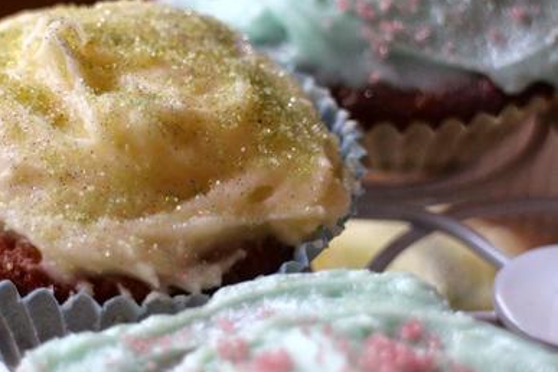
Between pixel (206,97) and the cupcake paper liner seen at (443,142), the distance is 7.1cm.
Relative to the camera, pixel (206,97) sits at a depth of 26.1cm.
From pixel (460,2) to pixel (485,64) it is 1.2cm.
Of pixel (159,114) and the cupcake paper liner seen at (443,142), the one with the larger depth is the cupcake paper liner seen at (443,142).
